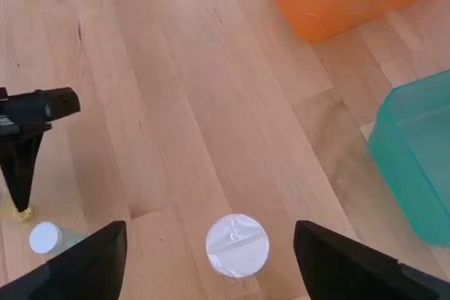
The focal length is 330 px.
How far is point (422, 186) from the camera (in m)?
0.23
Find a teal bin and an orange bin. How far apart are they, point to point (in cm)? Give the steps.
Teal bin: pixel (436, 141), depth ≈ 29.1 cm
Orange bin: pixel (320, 18), depth ≈ 31.6 cm
Offset in the image plane ≈ 15.5 cm
Depth offset = 31.6 - 29.1 = 2.5 cm
Total distance = sqrt(offset in the image plane^2 + depth offset^2) = sqrt(15.5^2 + 2.5^2) = 15.7 cm
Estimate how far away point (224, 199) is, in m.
0.32
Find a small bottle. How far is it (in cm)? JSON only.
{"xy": [51, 239], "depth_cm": 27.1}
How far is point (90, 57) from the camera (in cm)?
40.2
